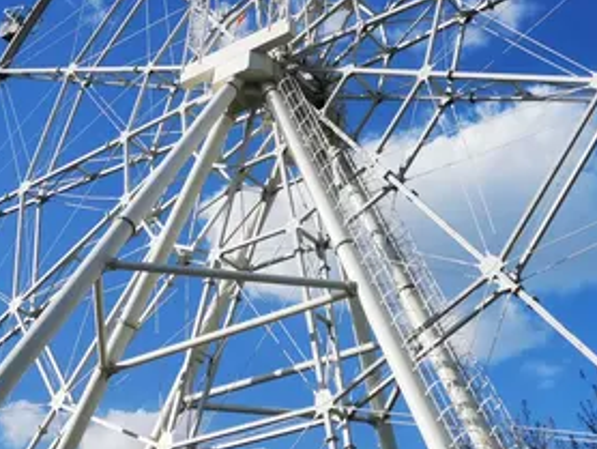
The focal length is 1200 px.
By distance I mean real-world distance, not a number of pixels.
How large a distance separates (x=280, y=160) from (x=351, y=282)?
3.51m

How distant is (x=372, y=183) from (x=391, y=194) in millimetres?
513

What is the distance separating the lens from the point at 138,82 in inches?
895

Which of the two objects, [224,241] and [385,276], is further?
[224,241]

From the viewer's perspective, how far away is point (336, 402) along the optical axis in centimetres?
1732

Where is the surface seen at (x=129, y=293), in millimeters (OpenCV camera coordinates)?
(-2490, 1011, 18115)

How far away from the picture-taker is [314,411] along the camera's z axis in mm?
17643

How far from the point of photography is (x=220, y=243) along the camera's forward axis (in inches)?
812

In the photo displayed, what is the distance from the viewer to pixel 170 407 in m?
19.8

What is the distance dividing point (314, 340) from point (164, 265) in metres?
2.92

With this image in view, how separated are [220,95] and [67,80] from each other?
680 cm

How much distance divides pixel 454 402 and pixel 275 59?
732cm

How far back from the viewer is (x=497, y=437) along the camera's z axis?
45.9ft

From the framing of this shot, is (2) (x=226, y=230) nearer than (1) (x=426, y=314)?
No

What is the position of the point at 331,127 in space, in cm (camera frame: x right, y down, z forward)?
(52, -150, 1855)

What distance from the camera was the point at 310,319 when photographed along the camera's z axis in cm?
1889

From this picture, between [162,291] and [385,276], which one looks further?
[162,291]

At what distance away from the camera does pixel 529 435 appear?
1488 cm

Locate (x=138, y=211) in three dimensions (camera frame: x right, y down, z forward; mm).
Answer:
(-2156, -182, 16451)

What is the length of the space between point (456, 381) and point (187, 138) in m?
5.99

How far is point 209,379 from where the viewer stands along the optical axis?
1957cm
